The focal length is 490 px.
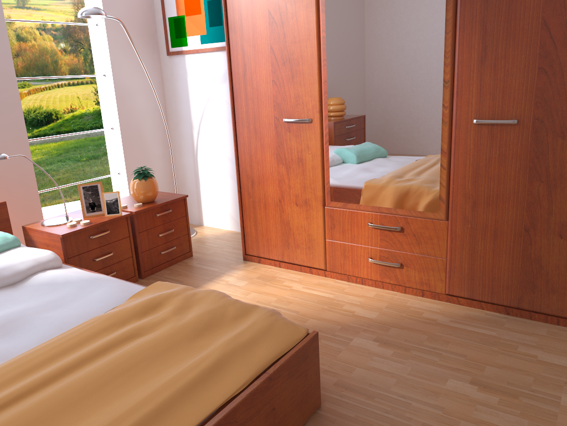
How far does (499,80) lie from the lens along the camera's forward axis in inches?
82.2

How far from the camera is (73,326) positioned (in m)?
1.77

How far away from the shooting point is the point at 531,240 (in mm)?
2180

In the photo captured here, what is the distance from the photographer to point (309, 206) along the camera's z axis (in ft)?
9.20

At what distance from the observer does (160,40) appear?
374cm

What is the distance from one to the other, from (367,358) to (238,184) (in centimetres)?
142

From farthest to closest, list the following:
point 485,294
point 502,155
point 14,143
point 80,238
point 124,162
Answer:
point 124,162
point 14,143
point 80,238
point 485,294
point 502,155

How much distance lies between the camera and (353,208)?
2645mm

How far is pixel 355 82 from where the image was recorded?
245 cm

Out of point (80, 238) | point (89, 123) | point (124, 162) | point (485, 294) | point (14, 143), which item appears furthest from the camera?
point (89, 123)

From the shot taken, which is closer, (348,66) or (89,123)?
(348,66)

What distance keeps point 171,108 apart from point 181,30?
599 mm

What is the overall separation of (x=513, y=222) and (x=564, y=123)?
1.54ft

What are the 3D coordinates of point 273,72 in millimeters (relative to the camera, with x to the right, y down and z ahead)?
(-53, -771, 2708)

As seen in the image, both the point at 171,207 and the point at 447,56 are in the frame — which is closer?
the point at 447,56

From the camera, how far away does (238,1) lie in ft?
8.93

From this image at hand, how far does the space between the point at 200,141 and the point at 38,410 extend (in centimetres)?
271

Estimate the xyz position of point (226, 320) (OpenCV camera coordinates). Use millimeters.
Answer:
(-200, 377, 1730)

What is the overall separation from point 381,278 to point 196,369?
4.79 ft

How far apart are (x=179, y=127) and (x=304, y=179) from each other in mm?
1518

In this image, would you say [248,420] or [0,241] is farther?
[0,241]

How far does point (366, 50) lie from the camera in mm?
2377

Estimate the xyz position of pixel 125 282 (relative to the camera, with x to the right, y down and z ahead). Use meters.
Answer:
(-0.70, 0.31, 2.18)
